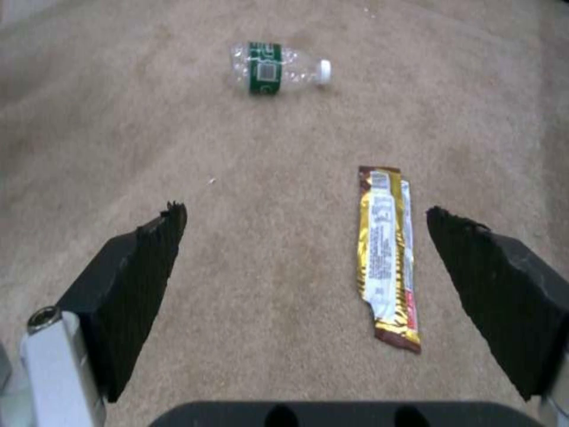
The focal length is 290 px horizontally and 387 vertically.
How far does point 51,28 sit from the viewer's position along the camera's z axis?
0.573 m

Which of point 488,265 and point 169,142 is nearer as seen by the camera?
point 488,265

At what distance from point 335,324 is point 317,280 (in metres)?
0.043

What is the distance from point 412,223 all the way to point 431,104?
0.248 metres

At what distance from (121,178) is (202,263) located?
0.157m

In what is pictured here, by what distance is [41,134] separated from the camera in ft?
1.364

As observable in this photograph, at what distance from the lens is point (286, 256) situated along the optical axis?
13.49 inches

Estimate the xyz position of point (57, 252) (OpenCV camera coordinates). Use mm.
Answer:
(-256, 32, 321)

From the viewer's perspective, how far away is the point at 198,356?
0.276m

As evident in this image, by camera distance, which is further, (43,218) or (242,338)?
(43,218)

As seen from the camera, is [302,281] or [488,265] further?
[302,281]

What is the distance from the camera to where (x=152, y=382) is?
0.261m

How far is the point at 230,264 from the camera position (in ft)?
1.087

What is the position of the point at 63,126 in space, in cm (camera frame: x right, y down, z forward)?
(-33.3, -9.9, 42.8)

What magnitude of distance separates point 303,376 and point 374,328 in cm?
8.6

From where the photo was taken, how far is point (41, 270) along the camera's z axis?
308 millimetres

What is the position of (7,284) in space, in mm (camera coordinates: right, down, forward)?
(-288, 55, 297)

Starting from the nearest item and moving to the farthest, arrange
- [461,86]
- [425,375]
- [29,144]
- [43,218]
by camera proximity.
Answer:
[425,375] < [43,218] < [29,144] < [461,86]

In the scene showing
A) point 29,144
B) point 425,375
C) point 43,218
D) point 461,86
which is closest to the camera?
point 425,375

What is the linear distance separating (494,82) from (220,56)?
1.860 feet

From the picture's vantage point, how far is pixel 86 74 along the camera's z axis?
0.502 meters

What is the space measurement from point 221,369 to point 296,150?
26.1 cm

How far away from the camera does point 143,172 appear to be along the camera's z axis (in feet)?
1.289
